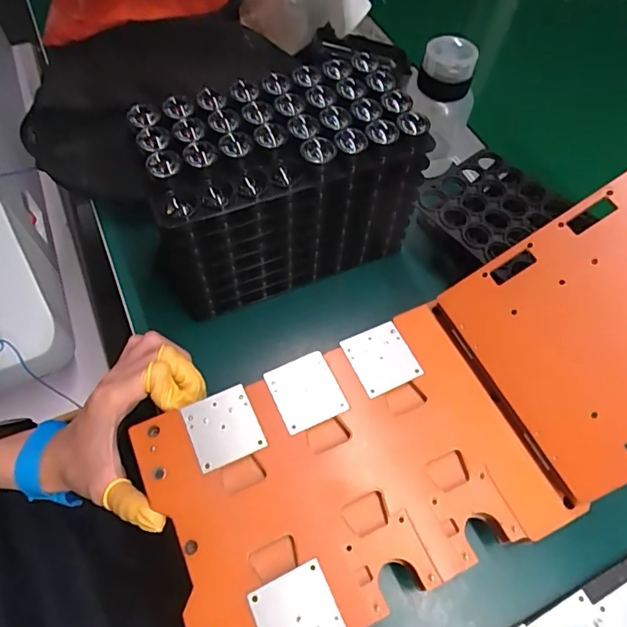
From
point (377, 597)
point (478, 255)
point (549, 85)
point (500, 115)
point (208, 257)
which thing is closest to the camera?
point (377, 597)

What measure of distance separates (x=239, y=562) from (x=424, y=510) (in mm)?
116

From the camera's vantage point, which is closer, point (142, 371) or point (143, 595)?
point (142, 371)

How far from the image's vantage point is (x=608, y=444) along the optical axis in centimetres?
29.3

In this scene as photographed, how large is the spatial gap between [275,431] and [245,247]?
0.13 metres

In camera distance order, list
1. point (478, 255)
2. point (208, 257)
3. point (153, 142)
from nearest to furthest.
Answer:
point (153, 142) < point (208, 257) < point (478, 255)

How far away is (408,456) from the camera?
320 mm

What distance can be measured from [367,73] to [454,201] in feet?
0.41

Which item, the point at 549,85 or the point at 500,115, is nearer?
the point at 549,85

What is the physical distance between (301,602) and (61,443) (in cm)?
20.4

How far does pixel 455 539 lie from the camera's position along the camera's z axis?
0.968ft

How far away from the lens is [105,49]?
502mm

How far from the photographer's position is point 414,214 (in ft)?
1.34

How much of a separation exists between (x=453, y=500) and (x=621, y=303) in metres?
0.16

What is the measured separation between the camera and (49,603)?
1.546 feet

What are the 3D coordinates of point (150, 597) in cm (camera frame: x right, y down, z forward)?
(-16.9, 29.4, 50.5)

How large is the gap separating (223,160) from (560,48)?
849mm

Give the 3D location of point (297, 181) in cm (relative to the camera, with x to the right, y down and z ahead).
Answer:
(-1.0, -8.5, 31.5)

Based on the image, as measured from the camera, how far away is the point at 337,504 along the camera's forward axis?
0.30 m

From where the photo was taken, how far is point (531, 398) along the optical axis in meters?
0.32

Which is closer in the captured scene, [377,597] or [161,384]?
[377,597]

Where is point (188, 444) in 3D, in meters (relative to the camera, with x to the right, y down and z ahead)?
(-0.081, 0.085, 0.318)

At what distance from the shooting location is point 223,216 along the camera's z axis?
12.30 inches
